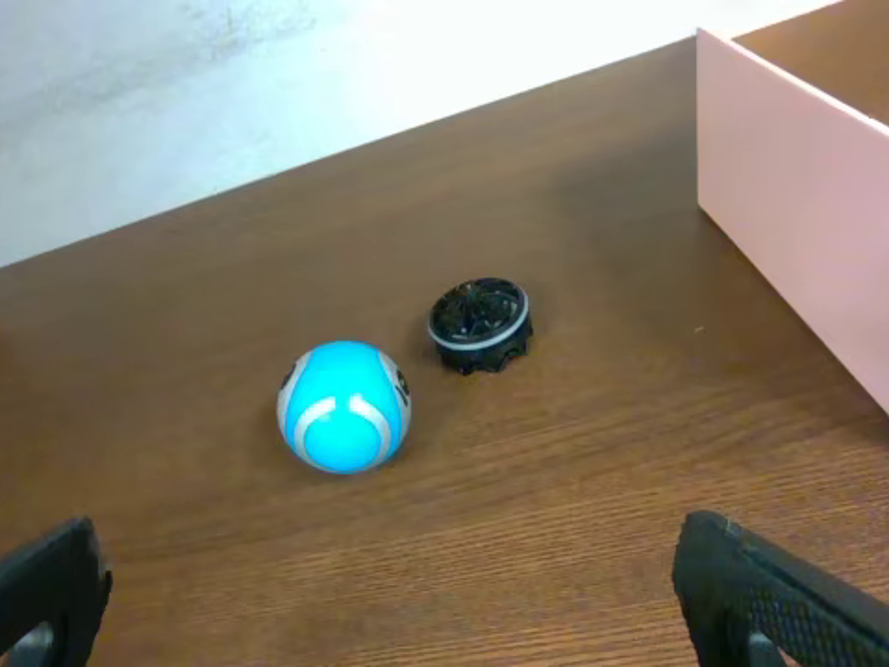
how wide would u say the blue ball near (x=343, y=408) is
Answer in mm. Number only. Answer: 57
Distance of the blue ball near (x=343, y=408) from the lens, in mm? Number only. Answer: 250
